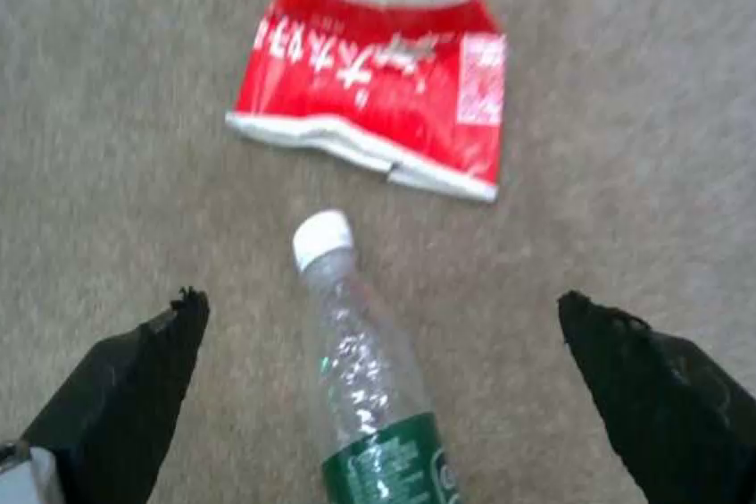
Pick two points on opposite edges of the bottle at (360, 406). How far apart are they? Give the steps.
Actual span: about 5.3 cm
Edges: (322, 416), (423, 390)
Span in pixels = sqrt((423 - 322)^2 + (416 - 390)^2) = 104 px
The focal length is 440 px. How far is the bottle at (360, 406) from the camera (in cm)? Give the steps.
Depth = focal length * actual span / span in pixels = 440 * 5.3 / 104 = 22.4 cm
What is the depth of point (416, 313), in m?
0.268
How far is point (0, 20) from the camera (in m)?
0.320
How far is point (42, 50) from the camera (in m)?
0.315
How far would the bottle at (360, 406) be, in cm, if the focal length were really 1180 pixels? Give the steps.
Depth = focal length * actual span / span in pixels = 1180 * 5.3 / 104 = 60.1 cm
